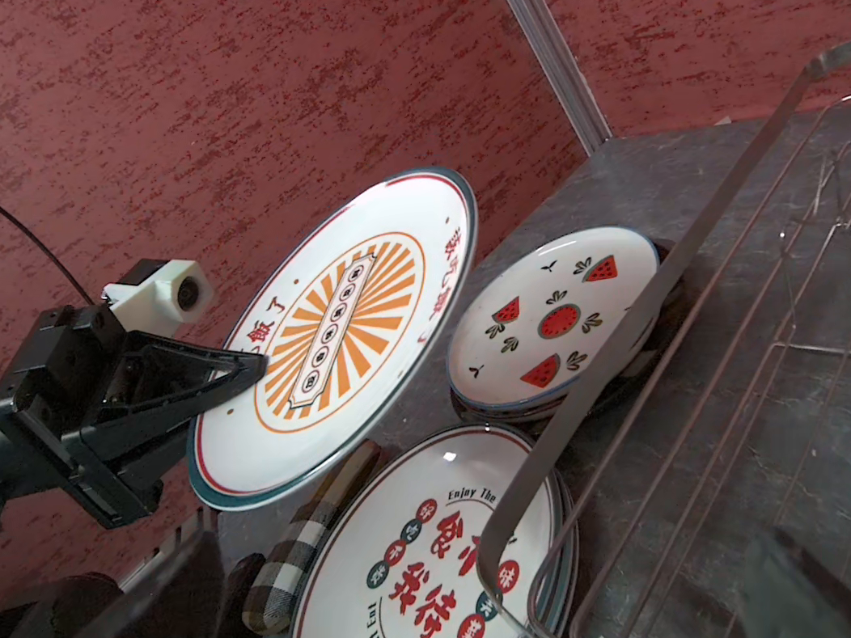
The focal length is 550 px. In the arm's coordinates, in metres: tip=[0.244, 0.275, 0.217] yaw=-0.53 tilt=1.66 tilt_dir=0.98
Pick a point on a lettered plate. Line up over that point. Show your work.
Lettered plate: at (348, 314)
Where the gripper would land: below the image
Error right in the image: about -0.075 m
Error up in the image: about 0.178 m
Image right, in the arm's axes = (cos(yaw), sin(yaw)) = (cos(-0.53), sin(-0.53)) = (0.863, -0.506)
Image up, in the arm's axes = (-sin(yaw), cos(yaw)) = (0.506, 0.863)
Move = error right * image right + error up * image up = -0.075 * (0.863, -0.506) + 0.178 * (0.506, 0.863) = (0.025, 0.192) m
New position = tip + move = (0.244, 0.275) + (0.025, 0.192) = (0.269, 0.467) m
Length of the move = sqrt(0.025^2 + 0.192^2) = 0.194 m
Lined up already (within 0.02 m)? 0.194 >= 0.02, so no
